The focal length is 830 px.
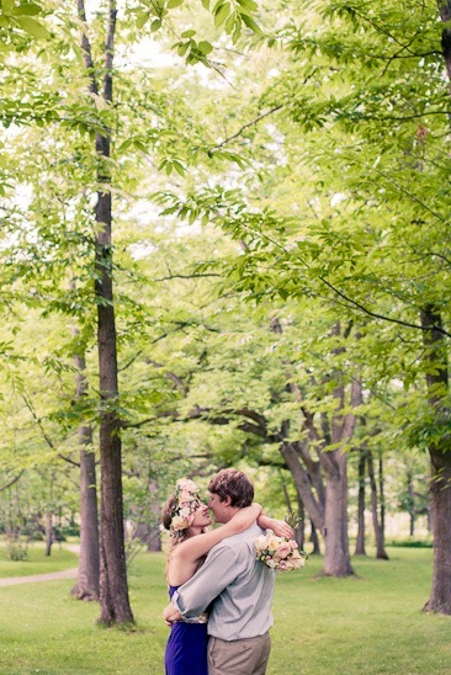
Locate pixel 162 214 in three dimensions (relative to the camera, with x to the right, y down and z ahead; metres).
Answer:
(-0.58, -1.12, 7.63)

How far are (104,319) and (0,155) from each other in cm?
881

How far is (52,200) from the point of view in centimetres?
1206

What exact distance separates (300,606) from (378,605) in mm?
1695

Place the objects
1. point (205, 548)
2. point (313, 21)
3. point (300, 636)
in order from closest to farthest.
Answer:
point (205, 548), point (313, 21), point (300, 636)

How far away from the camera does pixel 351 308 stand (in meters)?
8.41

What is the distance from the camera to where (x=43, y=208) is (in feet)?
38.3

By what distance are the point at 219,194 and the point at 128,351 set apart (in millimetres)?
12643

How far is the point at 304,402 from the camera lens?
15898 millimetres

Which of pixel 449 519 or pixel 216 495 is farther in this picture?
pixel 449 519

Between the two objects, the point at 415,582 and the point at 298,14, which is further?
the point at 415,582

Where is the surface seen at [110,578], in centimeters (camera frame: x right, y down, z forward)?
(-187, 391, 1352)

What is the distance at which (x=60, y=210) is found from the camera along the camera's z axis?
1201cm

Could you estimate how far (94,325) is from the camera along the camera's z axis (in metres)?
14.2

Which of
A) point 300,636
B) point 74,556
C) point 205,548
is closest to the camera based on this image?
point 205,548

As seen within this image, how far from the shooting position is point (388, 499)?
58588mm

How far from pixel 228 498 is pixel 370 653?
800 cm

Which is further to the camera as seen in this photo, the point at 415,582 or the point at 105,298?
the point at 415,582

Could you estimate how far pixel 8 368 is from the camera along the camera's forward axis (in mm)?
12428

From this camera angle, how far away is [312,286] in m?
7.93

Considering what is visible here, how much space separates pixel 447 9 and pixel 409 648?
27.3 feet

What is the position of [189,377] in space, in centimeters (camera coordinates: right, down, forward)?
(-99, 109, 2275)

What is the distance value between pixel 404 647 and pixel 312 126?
24.1 feet
